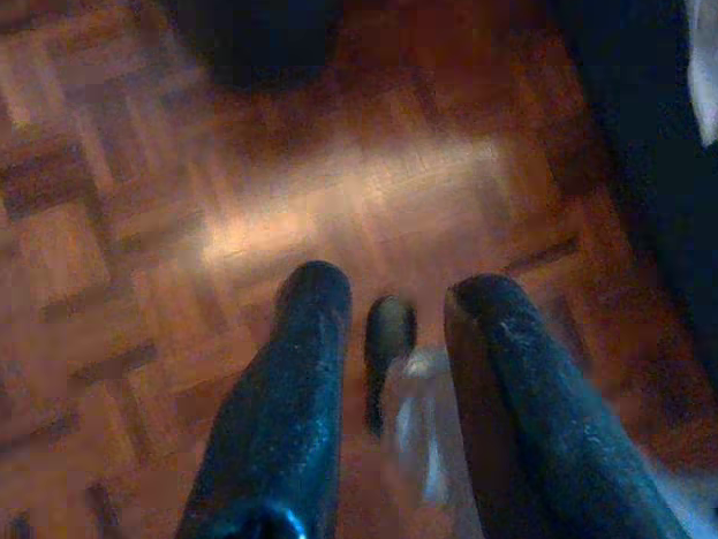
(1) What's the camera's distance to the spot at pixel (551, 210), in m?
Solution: It's about 0.694 metres away.
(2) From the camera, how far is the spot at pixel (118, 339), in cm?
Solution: I'd estimate 64.3 centimetres.
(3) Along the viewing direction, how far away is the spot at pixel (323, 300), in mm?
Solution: Estimated at 84 millimetres.
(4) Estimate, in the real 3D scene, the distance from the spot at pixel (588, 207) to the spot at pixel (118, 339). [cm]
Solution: ~70.6 centimetres
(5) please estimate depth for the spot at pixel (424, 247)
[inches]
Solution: Close to 26.6 inches.
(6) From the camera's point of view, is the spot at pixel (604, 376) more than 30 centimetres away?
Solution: yep
